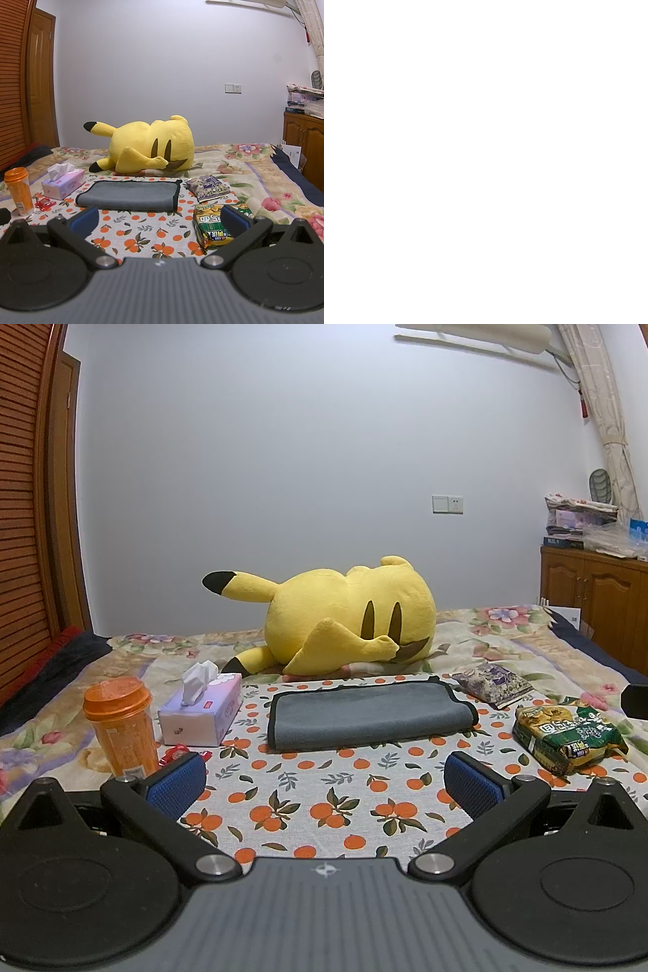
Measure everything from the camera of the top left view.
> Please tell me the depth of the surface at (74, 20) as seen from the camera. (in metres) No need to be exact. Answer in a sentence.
The camera is 1.5 m from the surface at (74, 20).
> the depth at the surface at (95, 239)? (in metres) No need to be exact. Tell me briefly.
0.4 m.
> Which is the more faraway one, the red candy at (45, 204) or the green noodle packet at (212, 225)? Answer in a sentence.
The more distant is the red candy.
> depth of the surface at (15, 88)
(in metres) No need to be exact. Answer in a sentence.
It's 0.8 m away.
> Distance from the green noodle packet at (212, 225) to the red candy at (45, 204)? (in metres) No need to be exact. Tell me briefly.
About 0.5 m.
